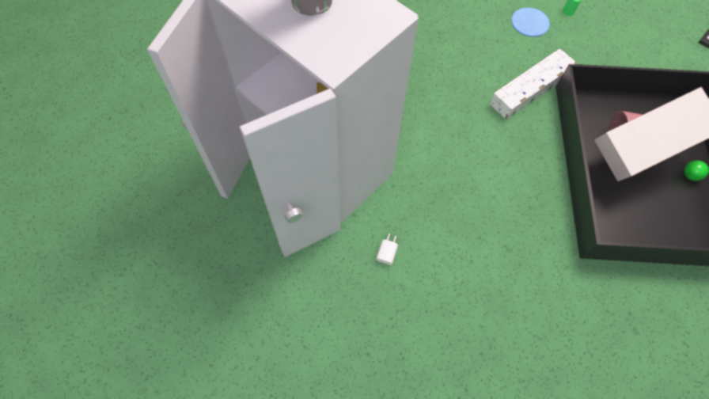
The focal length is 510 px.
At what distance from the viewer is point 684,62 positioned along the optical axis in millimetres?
1157

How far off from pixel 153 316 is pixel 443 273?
523 millimetres

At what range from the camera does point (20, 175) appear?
3.317ft

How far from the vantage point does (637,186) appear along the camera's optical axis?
1.013 m

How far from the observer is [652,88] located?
43.35 inches

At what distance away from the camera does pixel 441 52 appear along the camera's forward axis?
1.161 meters

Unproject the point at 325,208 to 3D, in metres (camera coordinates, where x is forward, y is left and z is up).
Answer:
(0.849, 0.048, -0.015)

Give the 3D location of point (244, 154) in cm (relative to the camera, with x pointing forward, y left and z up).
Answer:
(99.9, 21.5, 8.8)

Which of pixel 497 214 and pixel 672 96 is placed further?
pixel 672 96

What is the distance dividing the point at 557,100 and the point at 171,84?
0.810 meters

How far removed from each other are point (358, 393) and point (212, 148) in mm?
475

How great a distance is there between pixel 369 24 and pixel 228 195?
0.481 meters

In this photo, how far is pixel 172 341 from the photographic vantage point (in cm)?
87.4

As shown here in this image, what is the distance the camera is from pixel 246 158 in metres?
1.013

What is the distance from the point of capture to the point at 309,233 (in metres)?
0.904

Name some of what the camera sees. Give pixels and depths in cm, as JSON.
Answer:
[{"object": "box", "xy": [656, 134], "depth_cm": 93.2}, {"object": "ball", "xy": [695, 170], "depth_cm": 99.1}, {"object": "coaster", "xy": [530, 22], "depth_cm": 119.9}]

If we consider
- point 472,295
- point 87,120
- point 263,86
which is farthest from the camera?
point 87,120

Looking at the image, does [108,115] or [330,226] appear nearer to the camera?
[330,226]
